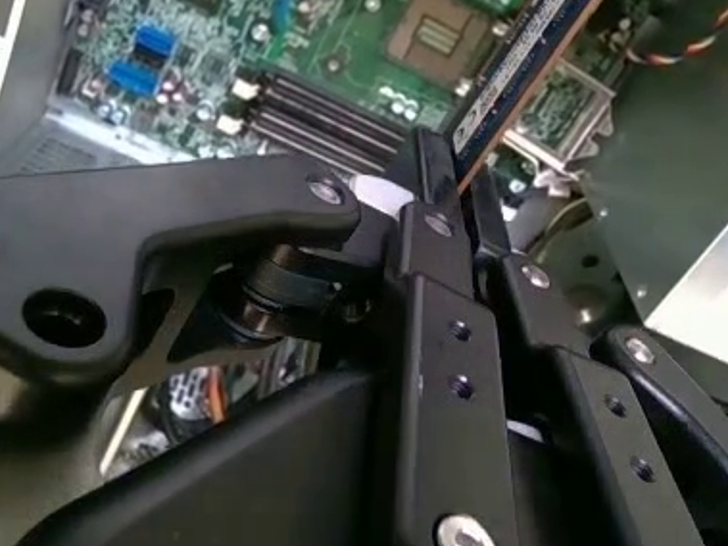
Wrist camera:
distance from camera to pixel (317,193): 107 millimeters
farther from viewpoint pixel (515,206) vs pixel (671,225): Pixel (515,206)
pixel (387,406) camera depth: 82 millimeters
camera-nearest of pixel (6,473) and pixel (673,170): Pixel (6,473)
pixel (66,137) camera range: 402 millimeters
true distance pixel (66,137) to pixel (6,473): 368 millimeters
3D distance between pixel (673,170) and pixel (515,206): 109 millimeters
